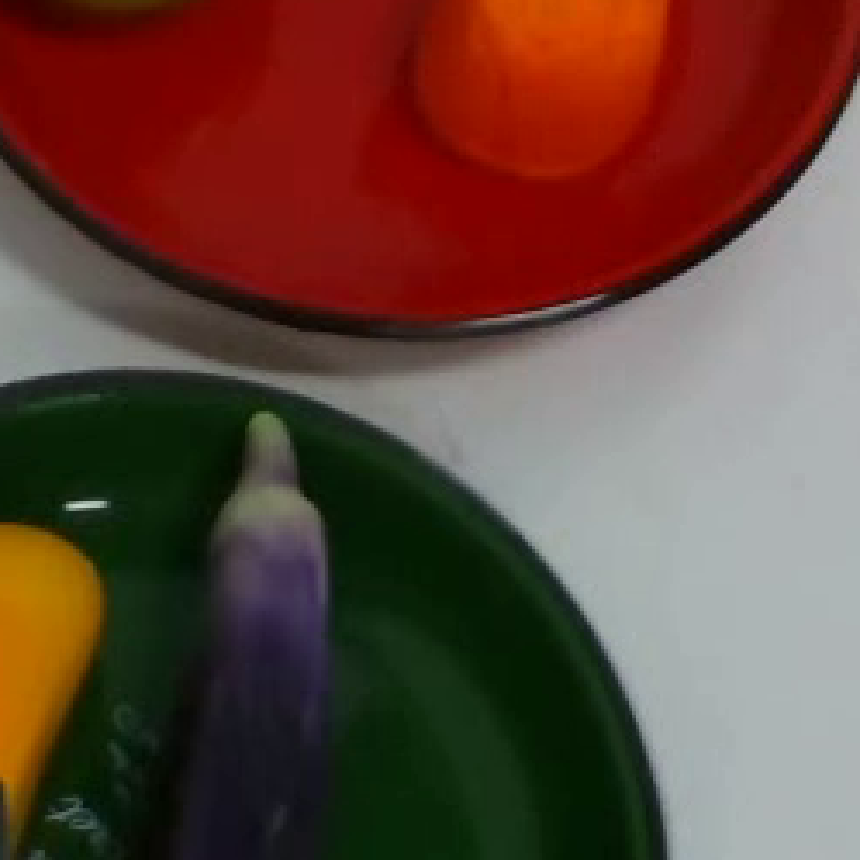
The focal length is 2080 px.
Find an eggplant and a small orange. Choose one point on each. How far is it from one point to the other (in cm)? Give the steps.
Eggplant: at (240, 851), depth ≈ 42.7 cm
Small orange: at (537, 56), depth ≈ 48.9 cm
Gap across the image ≈ 19.2 cm
Depth gap = 48.9 - 42.7 = 6.2 cm
Distance = √(gap across the image² + depth gap²) = √(19.2² + 6.2²) = 20.2 cm
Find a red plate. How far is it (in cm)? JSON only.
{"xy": [233, 136], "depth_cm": 52.9}
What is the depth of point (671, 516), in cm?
49.9
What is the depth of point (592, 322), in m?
0.52
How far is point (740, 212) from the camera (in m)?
0.49
